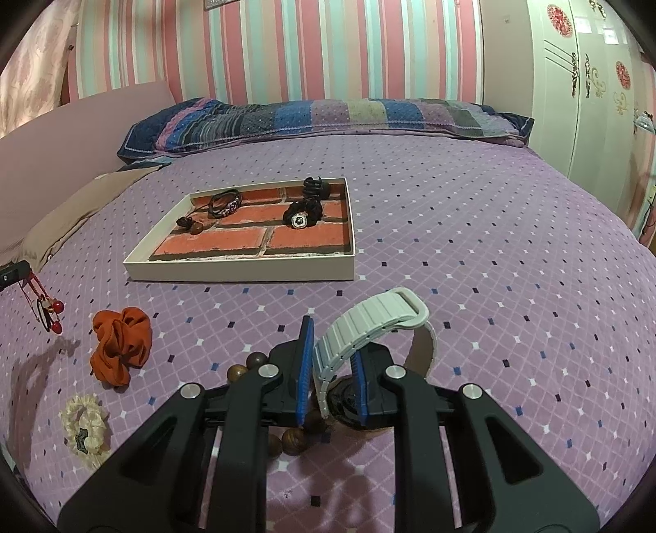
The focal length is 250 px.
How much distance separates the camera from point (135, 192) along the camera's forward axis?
0.674 meters

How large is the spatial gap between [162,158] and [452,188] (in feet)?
4.093

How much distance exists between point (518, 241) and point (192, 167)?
3.229 ft

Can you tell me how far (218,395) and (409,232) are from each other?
1.120ft

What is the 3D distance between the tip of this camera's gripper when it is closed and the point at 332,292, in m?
0.143

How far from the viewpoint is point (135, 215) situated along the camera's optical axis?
0.504m

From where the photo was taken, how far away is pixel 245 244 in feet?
1.166

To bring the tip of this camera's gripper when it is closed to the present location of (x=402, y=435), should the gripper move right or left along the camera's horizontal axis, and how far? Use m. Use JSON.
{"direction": "right", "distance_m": 0.017}

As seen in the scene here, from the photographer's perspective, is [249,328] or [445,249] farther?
[445,249]

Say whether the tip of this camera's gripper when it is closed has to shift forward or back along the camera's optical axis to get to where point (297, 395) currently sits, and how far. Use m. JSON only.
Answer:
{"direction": "back", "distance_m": 0.062}

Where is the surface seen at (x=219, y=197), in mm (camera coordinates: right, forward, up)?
(-211, 457, 125)

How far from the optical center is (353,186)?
503 mm

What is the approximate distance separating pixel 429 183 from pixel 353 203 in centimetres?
20.4

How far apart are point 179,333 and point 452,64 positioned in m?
1.958

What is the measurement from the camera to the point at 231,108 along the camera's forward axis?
1.300 meters

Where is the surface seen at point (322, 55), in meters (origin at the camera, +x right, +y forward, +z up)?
(-0.028, 1.239, 1.327)

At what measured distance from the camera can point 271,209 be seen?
0.441 metres

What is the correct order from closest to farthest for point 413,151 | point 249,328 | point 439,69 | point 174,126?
1. point 249,328
2. point 413,151
3. point 174,126
4. point 439,69

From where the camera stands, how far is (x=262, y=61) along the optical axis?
126.8 centimetres

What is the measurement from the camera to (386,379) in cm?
7.1

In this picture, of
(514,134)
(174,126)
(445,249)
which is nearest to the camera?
(445,249)

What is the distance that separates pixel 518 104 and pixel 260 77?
162.2 cm

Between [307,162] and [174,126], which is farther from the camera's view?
[174,126]

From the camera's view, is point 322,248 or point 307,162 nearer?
point 322,248

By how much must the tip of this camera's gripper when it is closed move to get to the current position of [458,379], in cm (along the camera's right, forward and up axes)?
(10.9, 4.6, -6.3)

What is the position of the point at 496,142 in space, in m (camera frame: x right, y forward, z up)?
(0.831, 0.936, 0.583)

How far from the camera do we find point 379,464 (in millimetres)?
130
